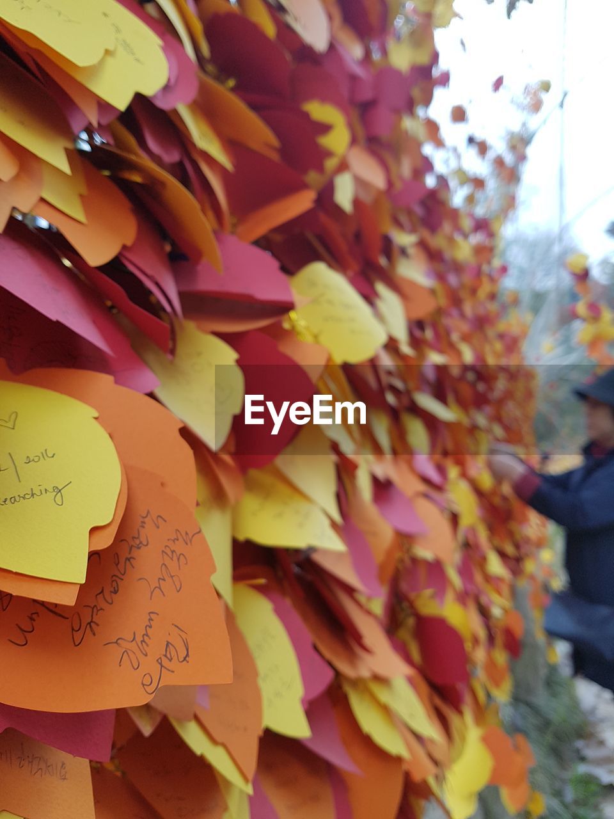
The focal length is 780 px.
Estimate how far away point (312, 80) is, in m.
0.60
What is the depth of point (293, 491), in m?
0.50
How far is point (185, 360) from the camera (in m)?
0.43
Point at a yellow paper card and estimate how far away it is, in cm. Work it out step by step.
Location: (272, 663)
Edges: (247, 587), (298, 737)
Size in the image = sqrt((298 - 247)^2 + (737 - 587)^2) = 158 px
Actual size: about 9.0 cm
Distance = focal length * actual size / size in the image = 780 * 9.0 / 158 = 44.4 cm
